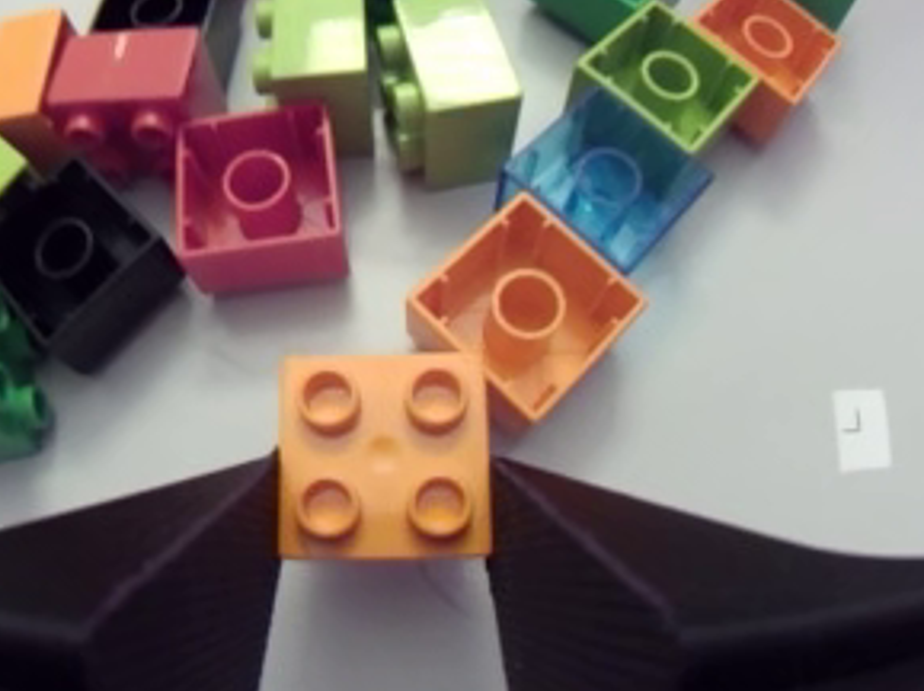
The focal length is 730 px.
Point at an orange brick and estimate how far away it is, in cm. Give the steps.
Position in the image: (382, 414)
Edges: (279, 457), (487, 457)
Size in pixels = 487 - 279 = 208 px
True size ≈ 3.0 cm
Depth = focal length * true size / size in pixels = 730 * 3.0 / 208 = 10.5 cm
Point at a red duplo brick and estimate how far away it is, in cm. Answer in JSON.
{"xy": [132, 78], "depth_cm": 13.9}
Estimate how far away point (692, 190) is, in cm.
13.7
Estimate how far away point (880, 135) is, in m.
0.164
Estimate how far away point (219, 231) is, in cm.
14.6
